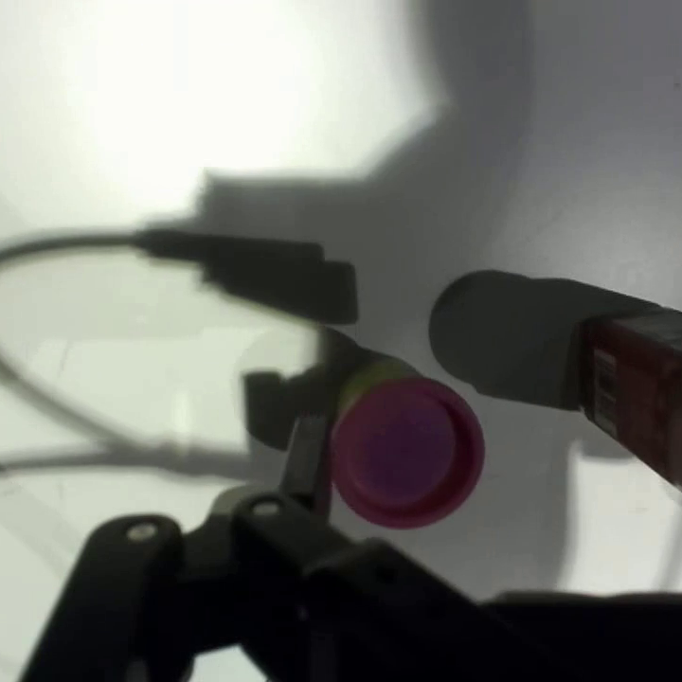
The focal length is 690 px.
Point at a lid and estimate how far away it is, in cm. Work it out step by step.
Position in the image: (408, 448)
Endpoints: (367, 391), (445, 514)
Size in pixels = sqrt((445 - 367)^2 + (514 - 391)^2) = 146 px
Physical size ≈ 4.9 cm
Depth = focal length * physical size / size in pixels = 690 * 4.9 / 146 = 23.2 cm
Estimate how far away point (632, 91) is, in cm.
26.2
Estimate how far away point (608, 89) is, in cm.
26.1
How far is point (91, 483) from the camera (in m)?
0.267
